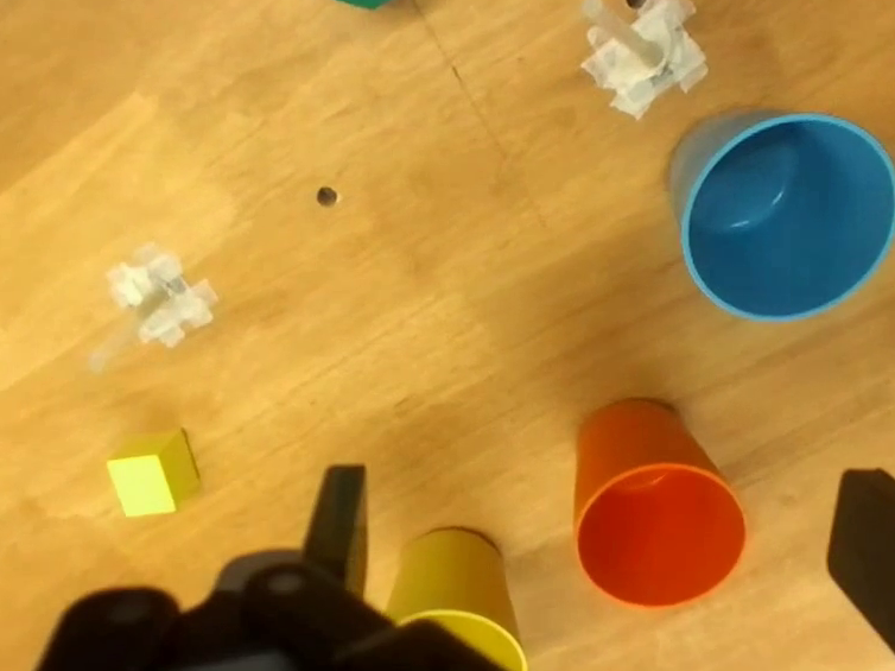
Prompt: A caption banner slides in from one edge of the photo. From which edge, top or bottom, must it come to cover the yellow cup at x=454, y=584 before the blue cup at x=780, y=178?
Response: Bottom

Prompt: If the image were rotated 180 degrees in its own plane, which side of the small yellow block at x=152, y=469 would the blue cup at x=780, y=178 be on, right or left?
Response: Left

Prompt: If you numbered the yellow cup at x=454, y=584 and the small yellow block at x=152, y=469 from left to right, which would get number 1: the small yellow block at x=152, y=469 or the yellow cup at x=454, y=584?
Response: The small yellow block

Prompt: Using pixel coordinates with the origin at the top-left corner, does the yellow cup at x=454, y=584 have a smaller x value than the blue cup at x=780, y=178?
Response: Yes

